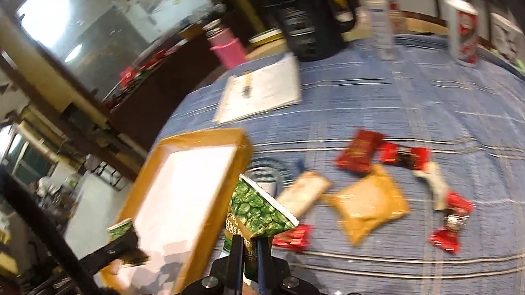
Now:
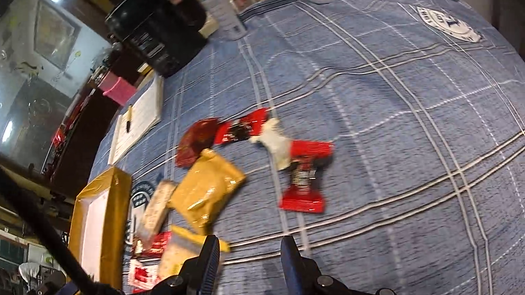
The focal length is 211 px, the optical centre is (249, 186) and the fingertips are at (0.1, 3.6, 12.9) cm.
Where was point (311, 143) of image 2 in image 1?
[458, 198]
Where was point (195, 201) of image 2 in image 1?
[364, 212]
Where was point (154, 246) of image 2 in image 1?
[288, 235]
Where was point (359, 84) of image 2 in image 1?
[491, 165]
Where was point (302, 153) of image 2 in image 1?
[453, 203]
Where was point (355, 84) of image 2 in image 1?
[489, 164]
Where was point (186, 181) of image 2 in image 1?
[359, 188]
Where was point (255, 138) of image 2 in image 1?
[421, 173]
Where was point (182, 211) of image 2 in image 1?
[346, 215]
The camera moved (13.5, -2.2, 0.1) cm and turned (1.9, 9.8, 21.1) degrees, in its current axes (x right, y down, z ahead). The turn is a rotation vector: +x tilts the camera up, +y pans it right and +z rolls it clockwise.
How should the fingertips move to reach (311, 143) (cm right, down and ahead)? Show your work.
Match in image 1: (458, 198)
Lens distortion: too large to triangulate
Estimated depth ≈ 17.0 cm
Right of the camera ≈ 5.2 cm
Down from the camera ≈ -3.6 cm
Offset = (right, down, depth) − fingertips = (5.2, -3.6, 17.0) − (0.1, 3.6, 12.9) = (5.1, -7.2, 4.1) cm
If I closed now, would that point be between the fingertips? no
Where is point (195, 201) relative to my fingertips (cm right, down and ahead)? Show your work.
Match in image 1: (364, 212)
Lens distortion: too large to triangulate
Estimated depth ≈ 19.6 cm
Right of the camera = (x − centre x) × depth ÷ focal length = (195 − 249) × 19.6 ÷ 211 = -5.0 cm
Down from the camera = (y − centre y) × depth ÷ focal length = (201 − 186) × 19.6 ÷ 211 = 1.4 cm
Offset = (right, down, depth) − fingertips = (-5.0, 1.4, 19.6) − (0.1, 3.6, 12.9) = (-5.1, -2.2, 6.7) cm
If I closed now, would that point be between the fingertips? no
